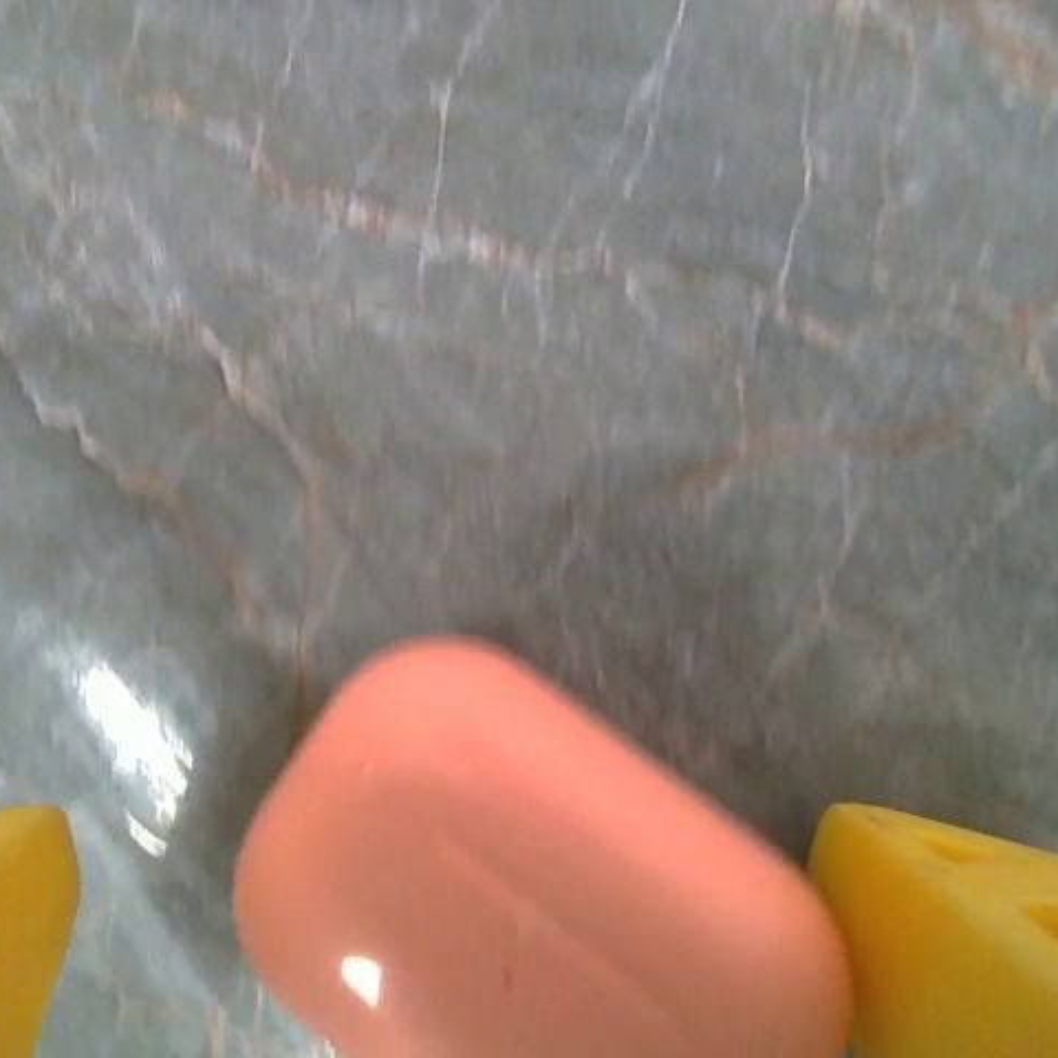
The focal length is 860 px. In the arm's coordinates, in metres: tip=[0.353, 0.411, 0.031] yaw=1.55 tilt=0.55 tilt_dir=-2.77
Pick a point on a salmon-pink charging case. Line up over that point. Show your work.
Salmon-pink charging case: at (477, 880)
Where the gripper would land: (442, 845)
Gap right in the picture ≈ 0.005 m
Gap up in the picture ≈ 0.000 m
Picture right, in the arm's axes = (cos(yaw), sin(yaw)) = (cos(1.55), sin(1.55)) = (0.021, 1.000)
Picture up, in the arm's axes = (-sin(yaw), cos(yaw)) = (-1.000, 0.021)
Move = gap right × picture right + gap up × picture up = 0.005 × (0.021, 1.000) + 0.000 × (-1.000, 0.021) = (0.000, 0.005) m
Target = tip + move = (0.353, 0.411) + (0.000, 0.005) = (0.353, 0.416) m
Distance to move = √(0.000² + 0.005²) = 0.005 m
Already lined up (within 0.02 m)? 0.005 < 0.02, so yes
